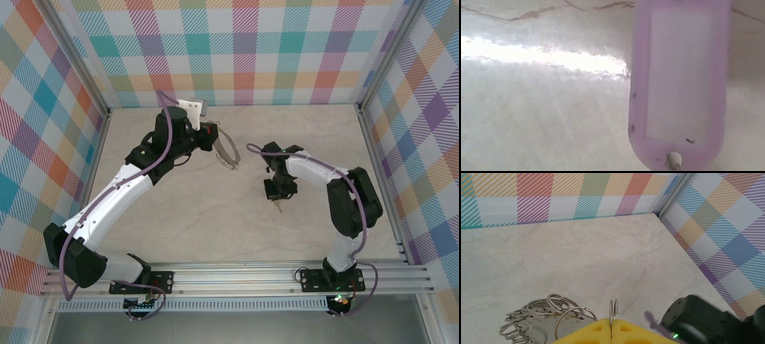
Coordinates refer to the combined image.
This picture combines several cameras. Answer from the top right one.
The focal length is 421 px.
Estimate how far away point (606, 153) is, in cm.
12.5
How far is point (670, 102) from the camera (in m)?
0.10
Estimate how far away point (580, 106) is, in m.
0.12
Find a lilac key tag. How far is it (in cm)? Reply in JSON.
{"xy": [680, 67], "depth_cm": 9.6}
